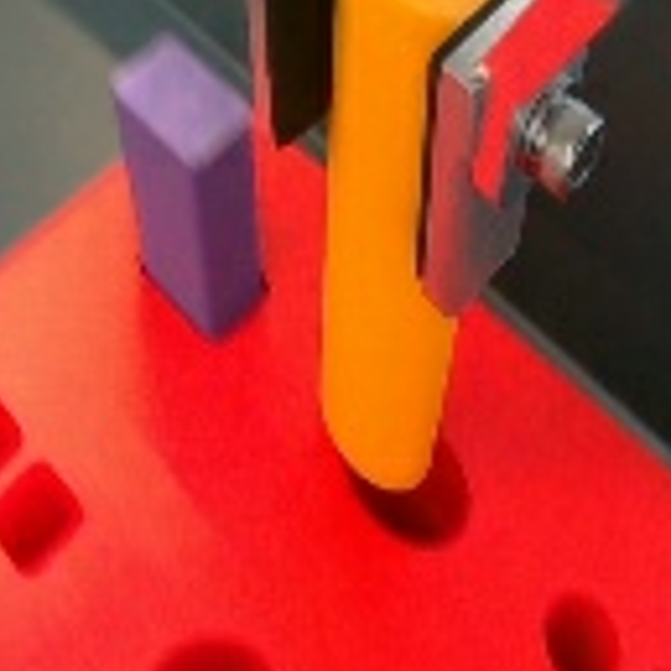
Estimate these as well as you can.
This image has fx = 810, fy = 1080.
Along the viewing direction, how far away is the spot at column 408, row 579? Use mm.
199 mm

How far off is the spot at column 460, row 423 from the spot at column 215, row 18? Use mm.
207 mm

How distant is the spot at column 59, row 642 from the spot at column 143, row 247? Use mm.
86 mm

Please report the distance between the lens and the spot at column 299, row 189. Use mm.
259 mm

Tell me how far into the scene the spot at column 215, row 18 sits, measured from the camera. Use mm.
361 mm

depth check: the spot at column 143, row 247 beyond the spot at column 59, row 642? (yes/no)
Yes

